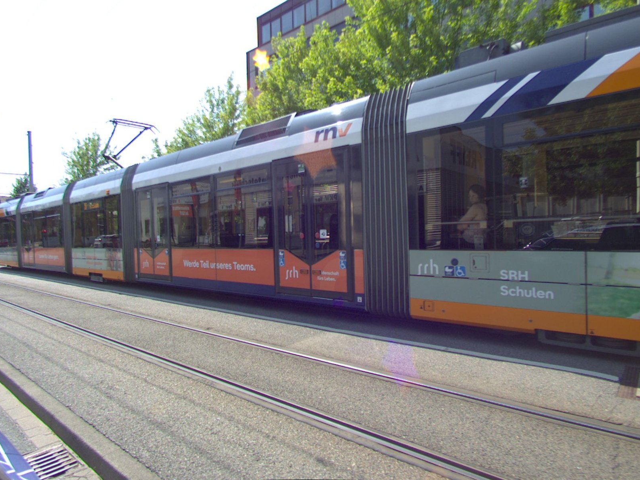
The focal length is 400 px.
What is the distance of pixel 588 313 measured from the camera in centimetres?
394

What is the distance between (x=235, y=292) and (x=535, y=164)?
17.3ft

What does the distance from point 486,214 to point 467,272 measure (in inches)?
27.0

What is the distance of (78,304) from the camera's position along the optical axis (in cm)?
838

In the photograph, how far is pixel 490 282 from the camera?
4527 mm

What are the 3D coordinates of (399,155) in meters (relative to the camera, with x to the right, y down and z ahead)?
(1.05, -1.09, 5.29)

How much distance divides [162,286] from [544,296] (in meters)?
7.81

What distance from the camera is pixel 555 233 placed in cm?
425

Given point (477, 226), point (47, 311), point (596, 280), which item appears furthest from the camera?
point (47, 311)

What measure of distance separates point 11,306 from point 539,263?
1002 centimetres

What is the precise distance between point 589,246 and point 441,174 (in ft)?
5.59

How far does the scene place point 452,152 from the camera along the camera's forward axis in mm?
4740

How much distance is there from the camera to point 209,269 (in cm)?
797

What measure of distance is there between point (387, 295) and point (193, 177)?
4.97 m

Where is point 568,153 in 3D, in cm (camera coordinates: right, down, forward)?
(366, -124, 599)

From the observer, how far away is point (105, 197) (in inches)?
436

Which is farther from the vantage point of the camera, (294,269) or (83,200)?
(83,200)

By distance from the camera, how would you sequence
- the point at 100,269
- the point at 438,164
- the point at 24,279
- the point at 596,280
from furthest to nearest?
the point at 24,279, the point at 100,269, the point at 438,164, the point at 596,280

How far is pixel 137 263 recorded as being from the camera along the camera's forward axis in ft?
32.9

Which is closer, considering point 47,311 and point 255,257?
point 255,257

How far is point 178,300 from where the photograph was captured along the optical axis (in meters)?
8.65

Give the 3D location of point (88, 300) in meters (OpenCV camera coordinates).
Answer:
(-5.22, 1.32, 8.88)
